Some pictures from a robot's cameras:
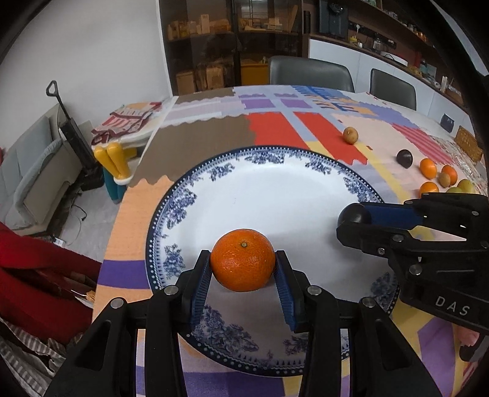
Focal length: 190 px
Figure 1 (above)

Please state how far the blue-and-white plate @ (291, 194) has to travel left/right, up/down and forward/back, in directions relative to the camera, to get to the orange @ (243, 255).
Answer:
0.045 meters to the left, then 0.037 meters down, then 0.076 meters back
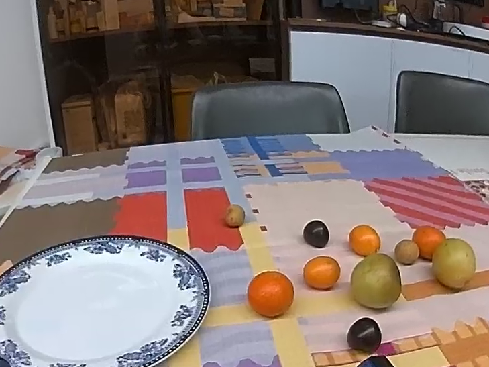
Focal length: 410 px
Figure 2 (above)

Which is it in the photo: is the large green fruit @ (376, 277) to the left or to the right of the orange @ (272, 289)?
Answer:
right
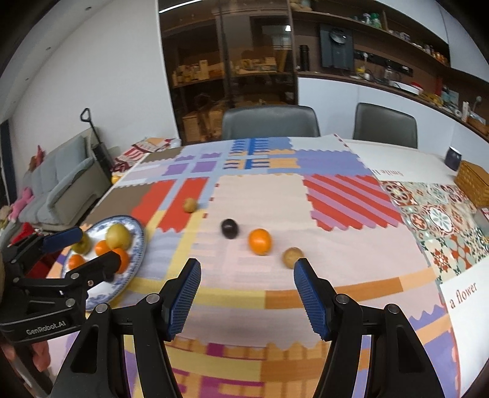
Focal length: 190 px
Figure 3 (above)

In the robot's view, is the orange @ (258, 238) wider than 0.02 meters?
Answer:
yep
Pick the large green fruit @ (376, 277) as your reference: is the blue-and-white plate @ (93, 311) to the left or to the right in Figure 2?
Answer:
left
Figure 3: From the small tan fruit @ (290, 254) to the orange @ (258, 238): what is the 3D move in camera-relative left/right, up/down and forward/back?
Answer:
0.039 meters to the left, then 0.018 meters up, then 0.022 meters forward
